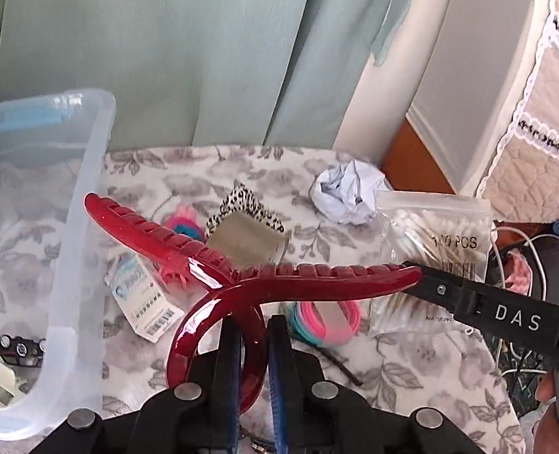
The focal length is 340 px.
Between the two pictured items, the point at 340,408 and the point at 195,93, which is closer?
the point at 340,408

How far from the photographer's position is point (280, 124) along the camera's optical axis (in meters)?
0.52

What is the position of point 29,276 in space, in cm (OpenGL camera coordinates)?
(-26.3, -5.1, -28.7)

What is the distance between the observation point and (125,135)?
1.456 feet

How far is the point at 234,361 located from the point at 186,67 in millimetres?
418

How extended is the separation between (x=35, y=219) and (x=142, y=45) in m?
0.25

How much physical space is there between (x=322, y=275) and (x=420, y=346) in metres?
0.29

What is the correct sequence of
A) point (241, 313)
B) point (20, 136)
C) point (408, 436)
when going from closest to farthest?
point (408, 436), point (241, 313), point (20, 136)

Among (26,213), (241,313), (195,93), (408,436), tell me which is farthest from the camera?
(195,93)

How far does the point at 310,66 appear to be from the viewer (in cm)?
44.6

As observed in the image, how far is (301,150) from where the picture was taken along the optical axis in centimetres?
53.3

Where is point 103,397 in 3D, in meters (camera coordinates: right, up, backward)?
(-0.147, -0.145, -0.235)

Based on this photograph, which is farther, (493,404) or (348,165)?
(348,165)

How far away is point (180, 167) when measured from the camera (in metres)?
0.45

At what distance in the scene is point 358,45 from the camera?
42.9cm

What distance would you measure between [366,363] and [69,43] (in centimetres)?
47.6

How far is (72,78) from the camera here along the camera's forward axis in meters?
0.34

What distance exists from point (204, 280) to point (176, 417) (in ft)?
0.16

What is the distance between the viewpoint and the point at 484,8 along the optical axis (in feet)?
1.09

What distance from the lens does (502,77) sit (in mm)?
347

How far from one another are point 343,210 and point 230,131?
216 millimetres

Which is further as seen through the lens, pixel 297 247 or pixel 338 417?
pixel 297 247

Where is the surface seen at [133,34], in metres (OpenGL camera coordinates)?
(-0.171, 0.236, -0.338)
